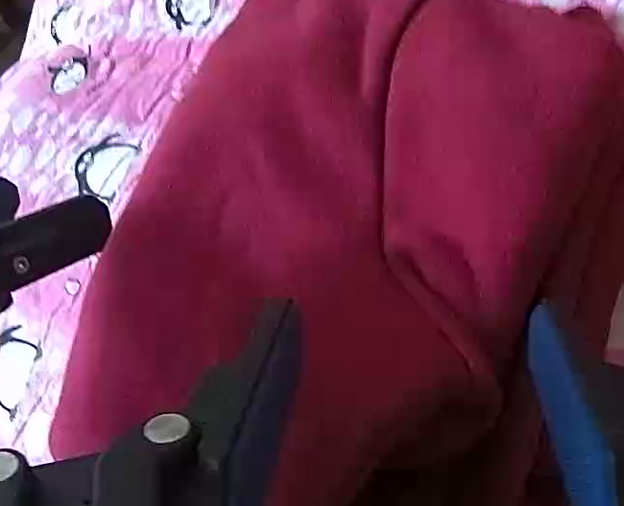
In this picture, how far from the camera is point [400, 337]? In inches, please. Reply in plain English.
The distance from the camera to point [400, 337] is 6.1 inches.
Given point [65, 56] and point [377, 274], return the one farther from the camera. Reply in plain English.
From the camera's viewpoint, the farther of point [65, 56] and point [377, 274] is point [65, 56].
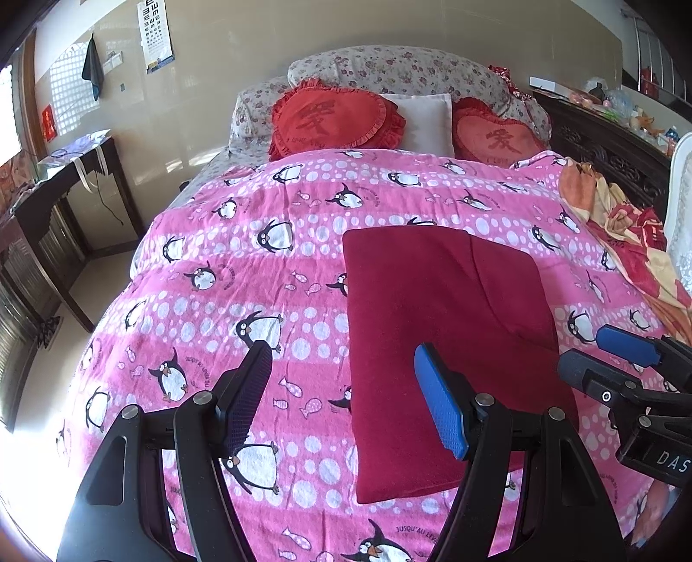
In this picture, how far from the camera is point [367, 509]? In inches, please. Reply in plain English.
The distance from the camera to point [367, 509] is 6.0 inches.
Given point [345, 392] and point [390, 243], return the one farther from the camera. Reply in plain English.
From the camera's viewpoint, the farther of point [345, 392] and point [390, 243] is point [390, 243].
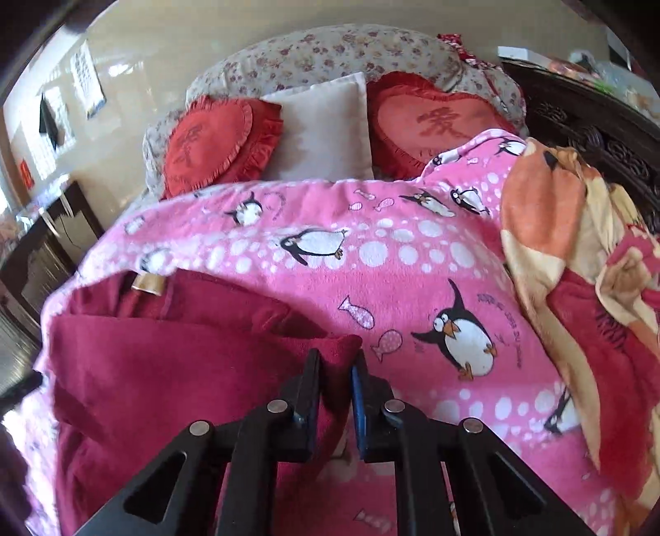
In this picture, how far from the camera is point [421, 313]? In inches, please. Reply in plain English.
The distance from the camera to point [421, 313] is 6.0 inches.
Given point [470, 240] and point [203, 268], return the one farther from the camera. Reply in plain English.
From the camera's viewpoint, the farther of point [470, 240] and point [203, 268] is point [203, 268].
